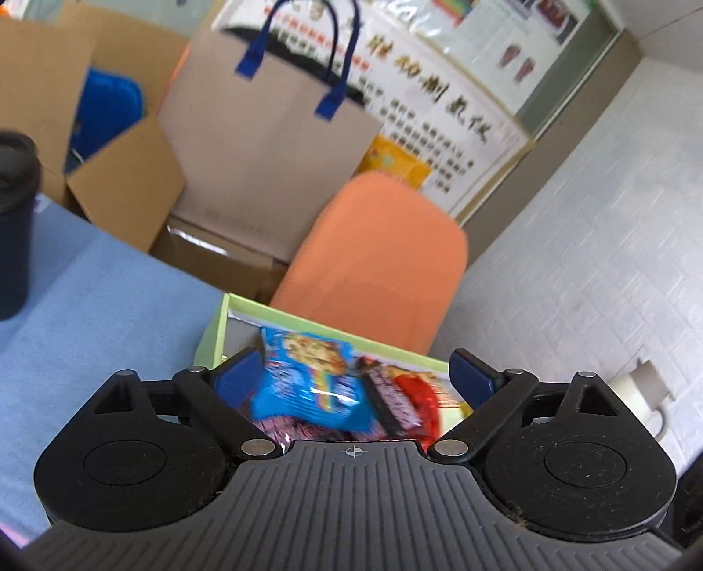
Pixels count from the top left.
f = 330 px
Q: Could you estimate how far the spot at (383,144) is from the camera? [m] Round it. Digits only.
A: 0.84
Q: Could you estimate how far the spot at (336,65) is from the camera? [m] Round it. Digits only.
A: 0.72
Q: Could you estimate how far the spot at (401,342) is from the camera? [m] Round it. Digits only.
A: 0.73
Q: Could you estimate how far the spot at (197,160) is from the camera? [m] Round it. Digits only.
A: 0.56
